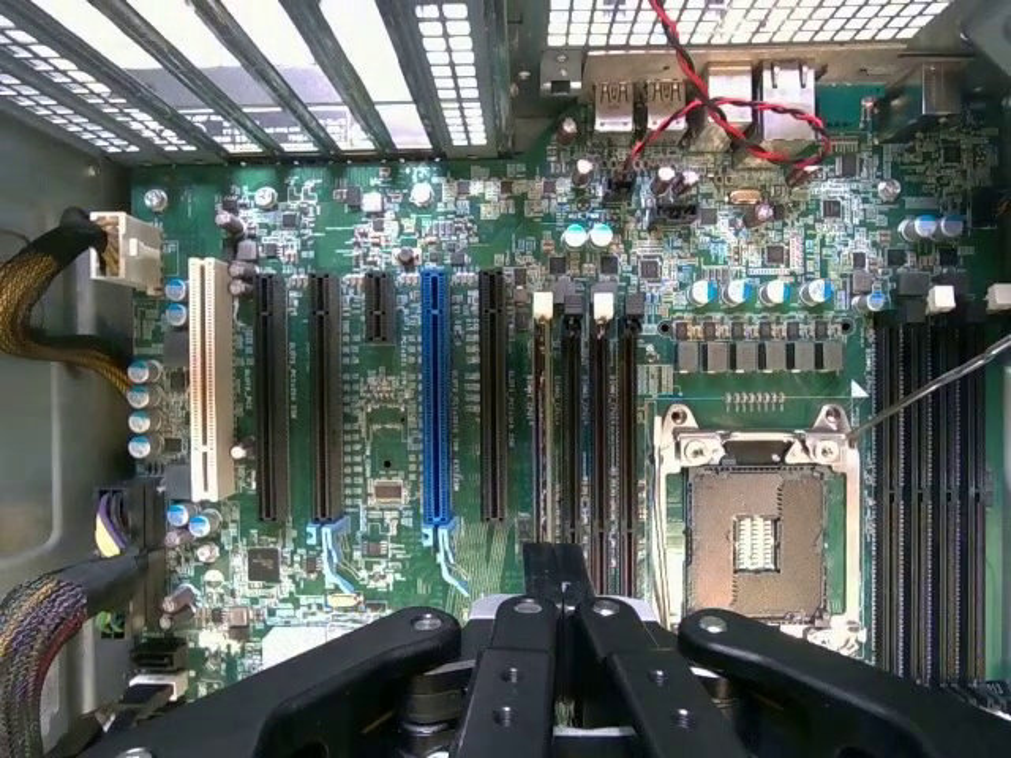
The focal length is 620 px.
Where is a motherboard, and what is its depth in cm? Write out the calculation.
Location: (413, 371)
Opposite edges: (131, 401), (924, 380)
Size in pixels = √((924 − 131)² + (401 − 380)²) = 793 px
Physical size ≈ 28.7 cm
Distance = focal length × physical size ÷ size in pixels = 620 × 28.7 ÷ 793 = 22.4 cm
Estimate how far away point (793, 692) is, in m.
0.090
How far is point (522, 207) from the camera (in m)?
0.229
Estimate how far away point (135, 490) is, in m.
0.214
